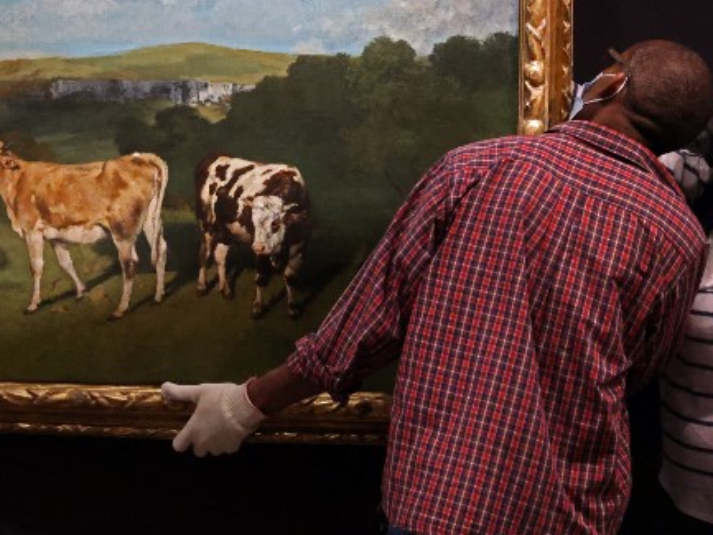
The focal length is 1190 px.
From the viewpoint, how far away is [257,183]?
2229 millimetres

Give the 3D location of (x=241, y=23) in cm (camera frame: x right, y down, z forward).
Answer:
(-22, -46, 222)

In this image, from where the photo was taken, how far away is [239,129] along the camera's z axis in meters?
2.23

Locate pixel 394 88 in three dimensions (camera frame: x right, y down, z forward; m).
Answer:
(0.07, -0.34, 2.24)

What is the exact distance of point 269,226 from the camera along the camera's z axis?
2.24 meters

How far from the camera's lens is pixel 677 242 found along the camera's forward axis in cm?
182

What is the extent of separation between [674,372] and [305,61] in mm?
852

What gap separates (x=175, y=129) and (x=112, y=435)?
595 mm

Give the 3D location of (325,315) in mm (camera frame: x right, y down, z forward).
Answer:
(-62, 89, 2268)

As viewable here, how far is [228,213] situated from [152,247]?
0.16 metres

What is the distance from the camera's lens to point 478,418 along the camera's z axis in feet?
5.78

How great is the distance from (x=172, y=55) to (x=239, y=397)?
0.66m

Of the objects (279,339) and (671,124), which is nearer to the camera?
(671,124)

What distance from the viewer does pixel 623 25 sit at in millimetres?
2339

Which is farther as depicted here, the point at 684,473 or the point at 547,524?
the point at 684,473

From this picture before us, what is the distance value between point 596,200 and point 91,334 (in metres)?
1.00

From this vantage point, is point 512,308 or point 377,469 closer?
point 512,308

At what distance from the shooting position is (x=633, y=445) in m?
2.40

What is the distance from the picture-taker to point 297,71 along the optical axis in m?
2.23

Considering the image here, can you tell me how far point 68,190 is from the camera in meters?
2.21

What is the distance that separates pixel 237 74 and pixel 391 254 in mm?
572
